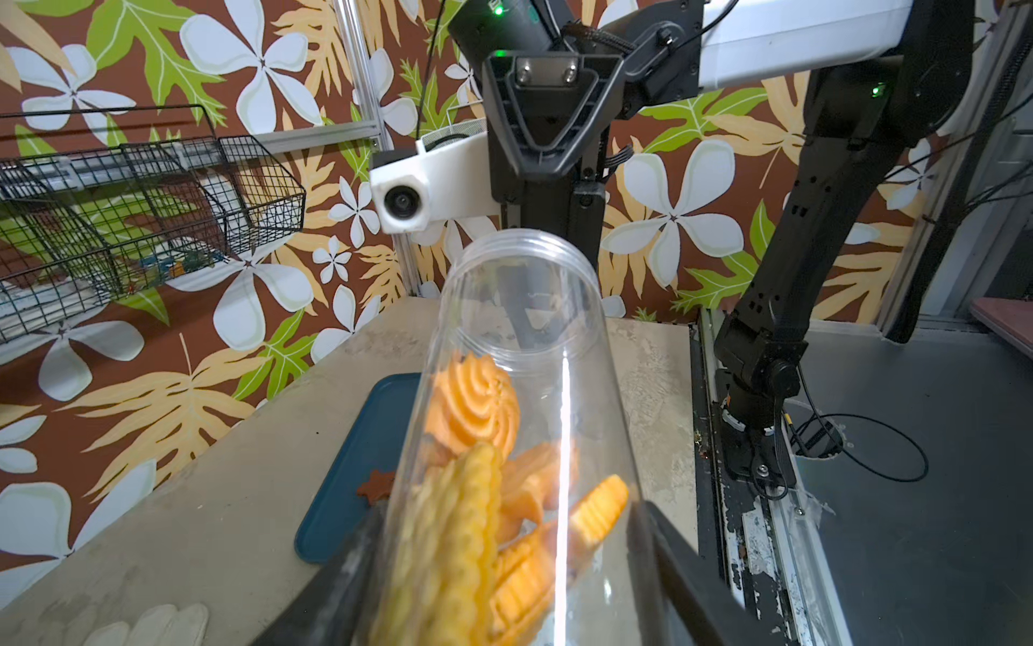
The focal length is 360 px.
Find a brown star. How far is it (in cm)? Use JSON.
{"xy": [378, 485], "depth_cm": 45.5}
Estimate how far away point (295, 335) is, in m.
0.71
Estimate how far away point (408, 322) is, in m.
0.85
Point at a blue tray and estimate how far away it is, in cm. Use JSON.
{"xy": [371, 449], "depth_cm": 52.8}
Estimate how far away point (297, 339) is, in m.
0.72
